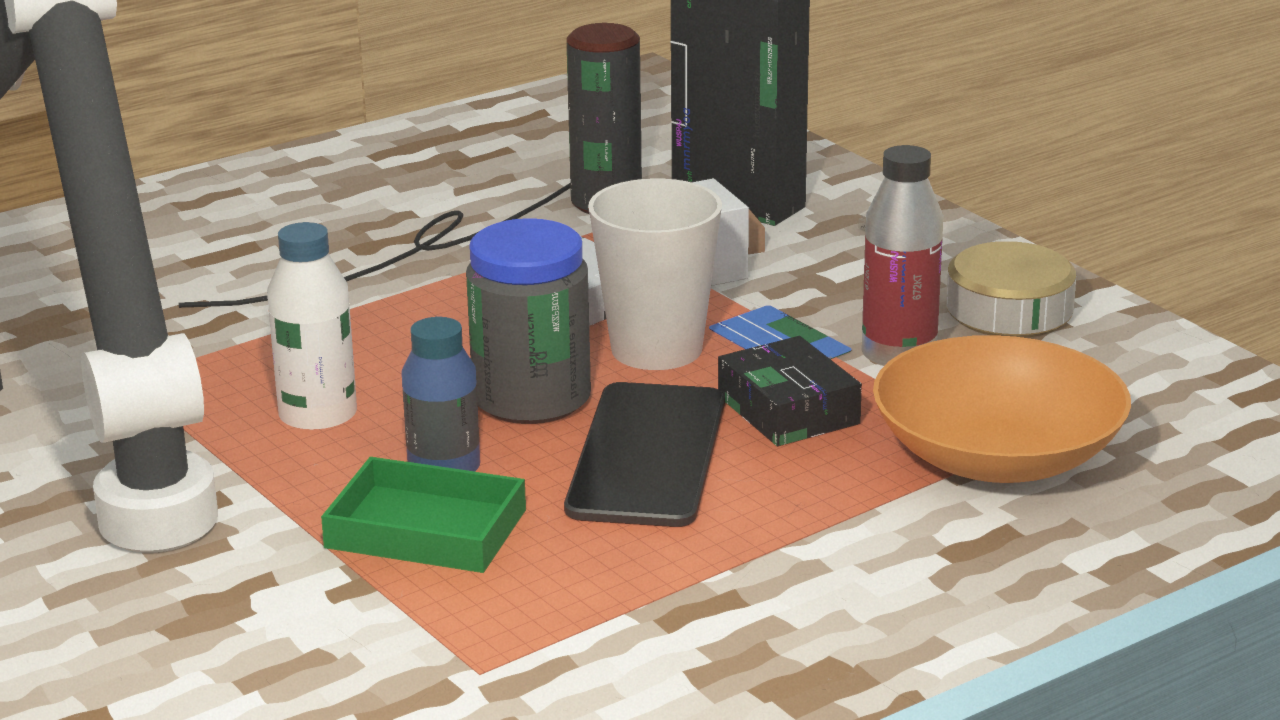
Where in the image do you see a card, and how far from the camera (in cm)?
(774,330), 160.1 cm

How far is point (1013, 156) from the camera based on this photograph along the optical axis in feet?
12.980

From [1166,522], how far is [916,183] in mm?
273

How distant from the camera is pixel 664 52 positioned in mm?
4414

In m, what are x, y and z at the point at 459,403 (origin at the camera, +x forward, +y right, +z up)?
(1.412, -0.106, -0.026)

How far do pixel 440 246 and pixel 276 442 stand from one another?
0.292 metres

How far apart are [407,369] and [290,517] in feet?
0.359

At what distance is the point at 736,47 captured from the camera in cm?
171.2

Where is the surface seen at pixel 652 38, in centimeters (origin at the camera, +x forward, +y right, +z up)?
(448.2, 2.3, 59.8)

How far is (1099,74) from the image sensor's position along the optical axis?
14.060ft

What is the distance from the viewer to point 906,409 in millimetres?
1468

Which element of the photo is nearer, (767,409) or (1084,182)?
(767,409)

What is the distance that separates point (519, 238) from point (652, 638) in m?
0.303

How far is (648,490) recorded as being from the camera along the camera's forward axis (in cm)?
140.3

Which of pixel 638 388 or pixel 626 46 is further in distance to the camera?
pixel 626 46

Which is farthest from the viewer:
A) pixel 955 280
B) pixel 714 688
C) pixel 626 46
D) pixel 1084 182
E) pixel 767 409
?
pixel 1084 182

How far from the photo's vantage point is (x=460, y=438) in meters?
1.422

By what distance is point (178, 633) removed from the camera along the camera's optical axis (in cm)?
129.4
